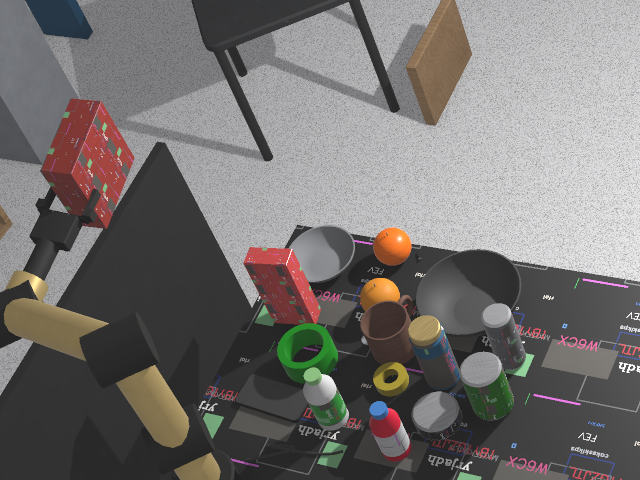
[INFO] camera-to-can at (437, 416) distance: 9.9 ft.
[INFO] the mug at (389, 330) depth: 10.6 ft.
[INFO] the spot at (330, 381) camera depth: 10.0 ft.
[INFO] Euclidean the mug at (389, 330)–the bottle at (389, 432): 1.0 ft.
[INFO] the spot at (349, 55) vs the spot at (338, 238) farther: The spot at (349, 55).
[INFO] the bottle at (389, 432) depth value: 9.7 ft.
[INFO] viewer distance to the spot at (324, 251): 11.1 ft.
